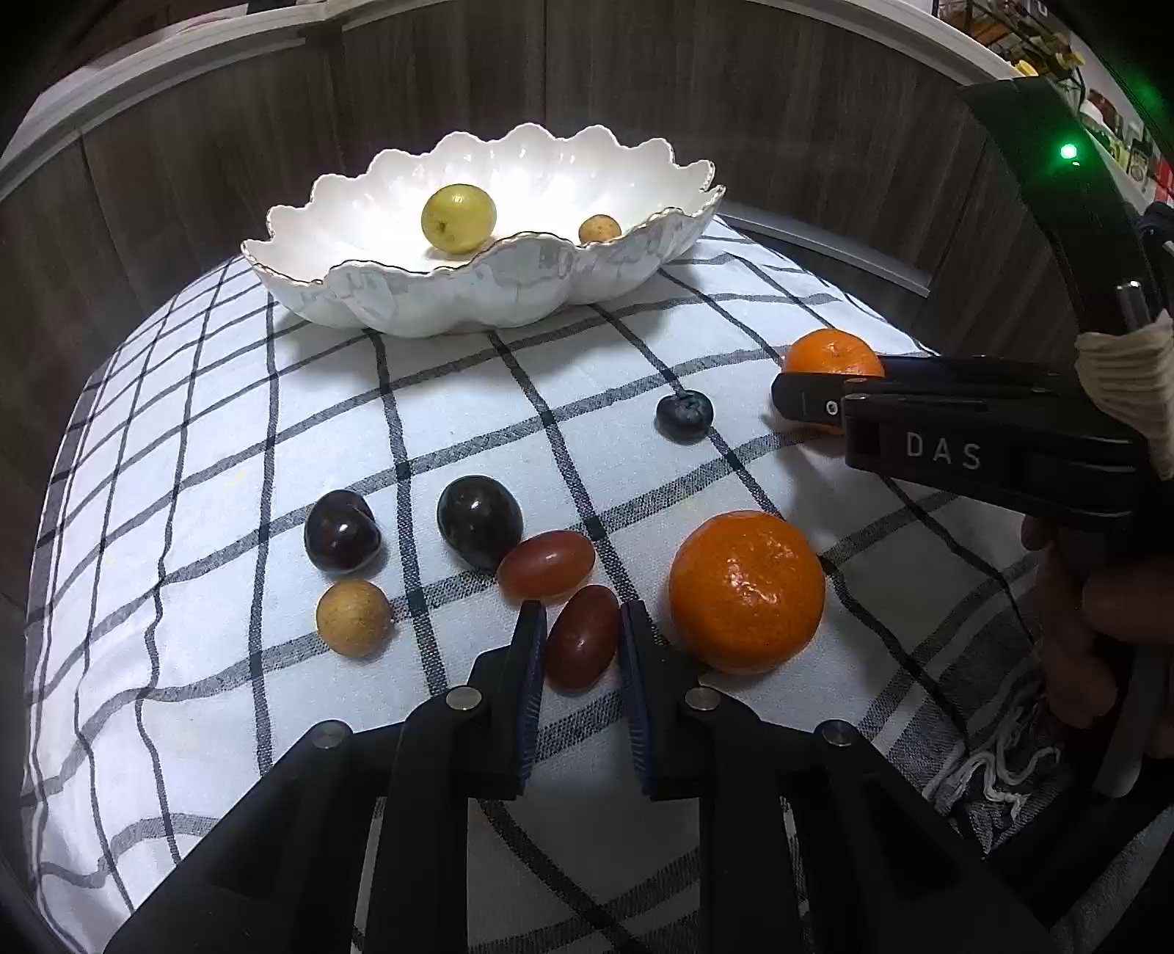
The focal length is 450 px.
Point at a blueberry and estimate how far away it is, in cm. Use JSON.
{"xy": [684, 417], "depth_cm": 16.4}
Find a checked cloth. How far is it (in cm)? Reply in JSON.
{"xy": [221, 698], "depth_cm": 10.3}
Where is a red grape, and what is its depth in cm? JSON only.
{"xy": [584, 650], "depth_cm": 10.9}
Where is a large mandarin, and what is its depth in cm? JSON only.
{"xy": [747, 591], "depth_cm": 10.2}
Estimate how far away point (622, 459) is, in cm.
16.6
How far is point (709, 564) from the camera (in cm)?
10.8
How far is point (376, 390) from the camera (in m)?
0.190
